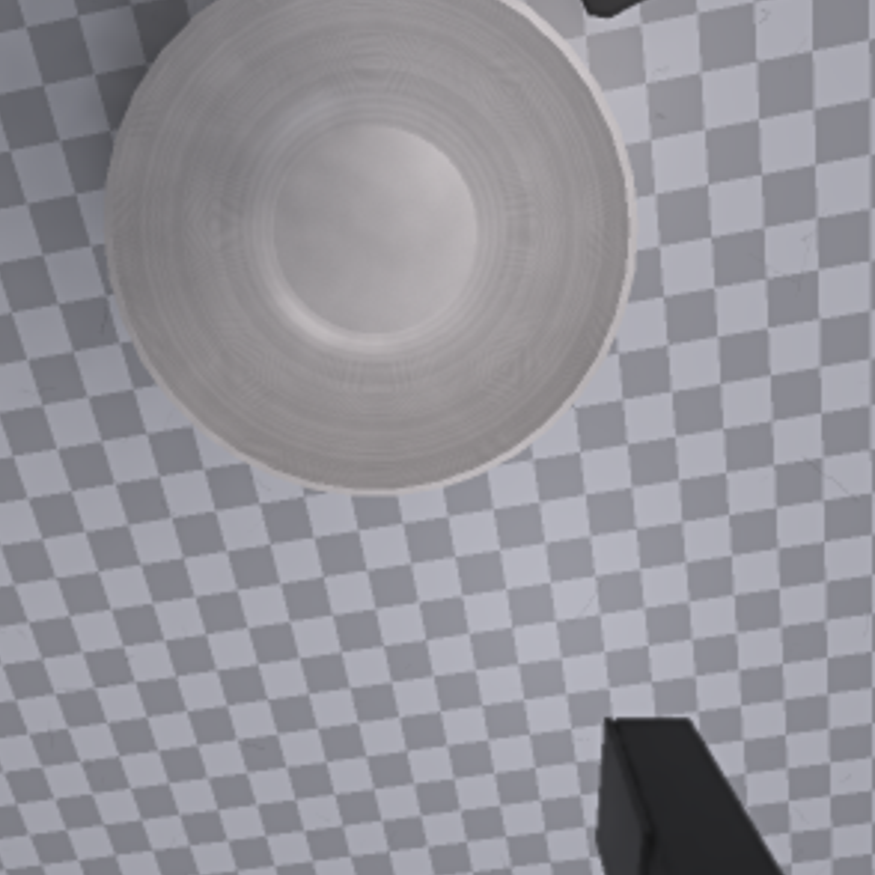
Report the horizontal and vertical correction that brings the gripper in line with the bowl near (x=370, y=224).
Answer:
0.2 cm right and 1.4 cm up
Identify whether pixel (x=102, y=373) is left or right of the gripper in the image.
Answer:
left
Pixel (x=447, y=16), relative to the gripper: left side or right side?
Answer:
right
